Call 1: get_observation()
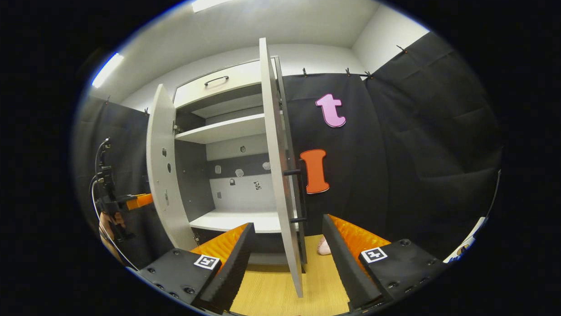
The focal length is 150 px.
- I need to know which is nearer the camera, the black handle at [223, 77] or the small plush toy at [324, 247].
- the black handle
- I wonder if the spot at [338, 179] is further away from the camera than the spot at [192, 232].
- yes
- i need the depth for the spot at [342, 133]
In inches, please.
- 37 in
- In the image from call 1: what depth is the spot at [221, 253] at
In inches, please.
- 3 in
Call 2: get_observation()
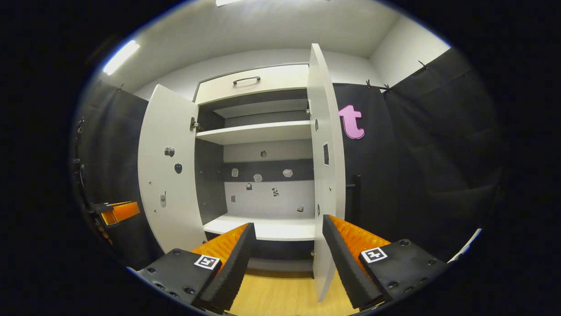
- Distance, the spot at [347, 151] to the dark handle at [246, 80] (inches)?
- 32 in
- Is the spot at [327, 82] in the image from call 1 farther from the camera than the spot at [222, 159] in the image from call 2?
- yes
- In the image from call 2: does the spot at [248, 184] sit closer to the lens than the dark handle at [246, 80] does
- no
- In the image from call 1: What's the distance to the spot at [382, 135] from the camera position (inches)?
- 34 in
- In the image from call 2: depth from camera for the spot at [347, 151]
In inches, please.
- 37 in
